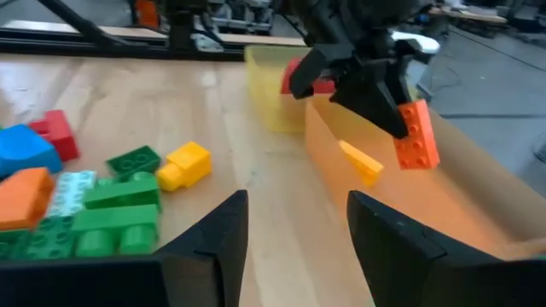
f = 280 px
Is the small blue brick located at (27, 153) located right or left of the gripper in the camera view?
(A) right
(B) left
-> B
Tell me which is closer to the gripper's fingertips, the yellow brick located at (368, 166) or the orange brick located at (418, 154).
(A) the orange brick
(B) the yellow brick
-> A
